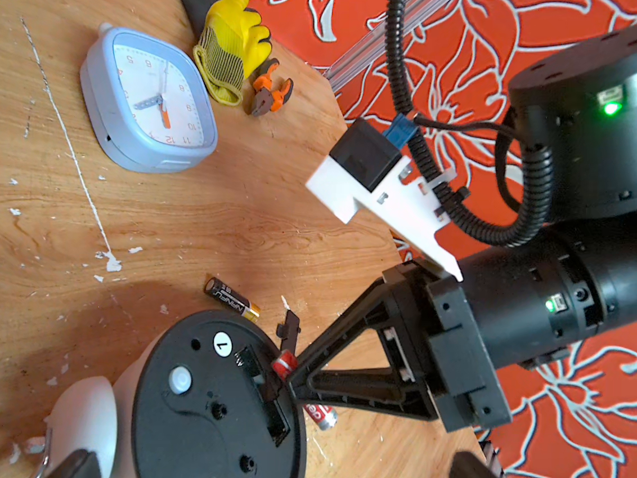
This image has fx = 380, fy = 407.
> A stop to keep the black-and-gold battery @ x=219, y=289 from being shoved away by the gripper should go on which side of the black-and-gold battery @ x=219, y=289, right or left, in the camera's view?
left
> Suppose someone pokes the alarm clock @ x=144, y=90 so it slides left in the picture; does it go toward the centre or away from the centre of the frame?
away from the centre
